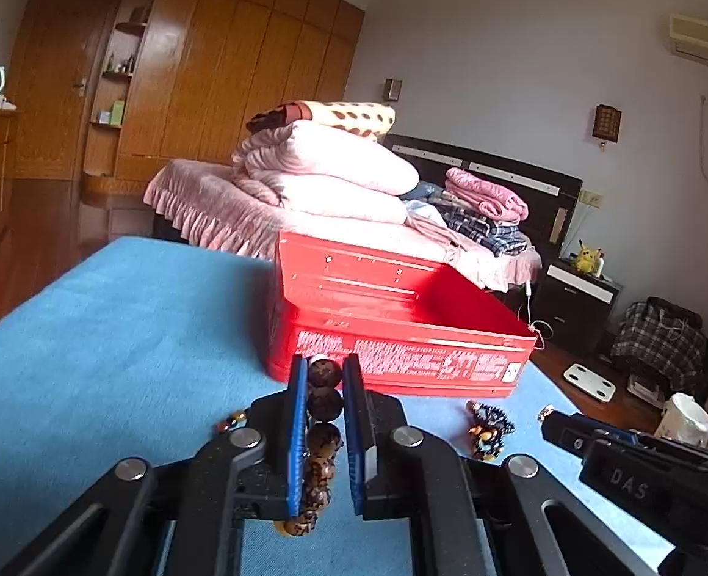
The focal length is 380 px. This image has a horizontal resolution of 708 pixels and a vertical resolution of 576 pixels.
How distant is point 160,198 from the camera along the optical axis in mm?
1957

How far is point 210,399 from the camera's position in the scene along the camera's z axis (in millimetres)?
241

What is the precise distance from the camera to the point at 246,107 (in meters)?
3.270

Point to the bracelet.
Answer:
[322, 442]

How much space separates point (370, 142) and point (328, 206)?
33.4cm

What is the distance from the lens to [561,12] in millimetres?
2037

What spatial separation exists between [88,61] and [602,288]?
4543mm

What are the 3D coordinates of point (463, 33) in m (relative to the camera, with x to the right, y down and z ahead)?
(1.048, -2.269, 2.729)

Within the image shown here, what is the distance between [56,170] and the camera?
267.6 centimetres

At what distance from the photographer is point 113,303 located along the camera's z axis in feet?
1.013

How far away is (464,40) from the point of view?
273.2cm

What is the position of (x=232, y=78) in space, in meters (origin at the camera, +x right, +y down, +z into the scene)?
(-1.133, -1.990, 3.034)

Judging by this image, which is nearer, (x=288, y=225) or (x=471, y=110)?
(x=288, y=225)

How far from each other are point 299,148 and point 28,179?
330.0 centimetres

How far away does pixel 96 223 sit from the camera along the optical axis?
201.6 centimetres

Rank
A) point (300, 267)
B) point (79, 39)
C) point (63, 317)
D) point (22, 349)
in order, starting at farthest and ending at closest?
1. point (79, 39)
2. point (300, 267)
3. point (63, 317)
4. point (22, 349)

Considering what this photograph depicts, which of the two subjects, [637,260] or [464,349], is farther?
[637,260]

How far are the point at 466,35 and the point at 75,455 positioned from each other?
3.668 metres
